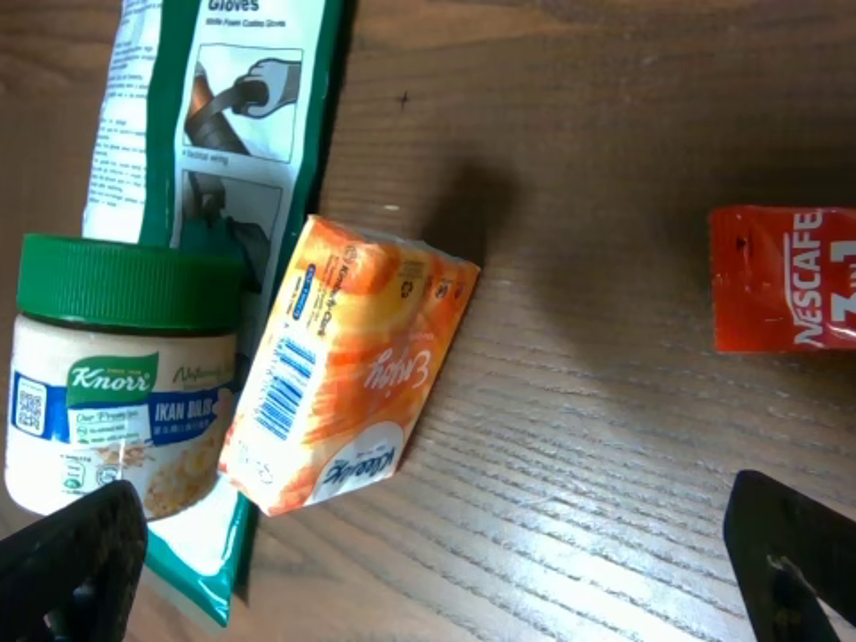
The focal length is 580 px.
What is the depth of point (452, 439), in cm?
17.7
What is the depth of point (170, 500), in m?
0.180
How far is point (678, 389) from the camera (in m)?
0.143
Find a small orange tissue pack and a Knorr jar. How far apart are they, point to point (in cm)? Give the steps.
Small orange tissue pack: at (377, 291), depth ≈ 13.5 cm
Knorr jar: at (122, 366), depth ≈ 16.5 cm
Gap in the image plane ≈ 7.8 cm
Depth gap = 16.5 - 13.5 = 3.0 cm
Straight-line distance = sqrt(gap in the image plane^2 + depth gap^2) = sqrt(7.8^2 + 3.0^2) = 8.4 cm
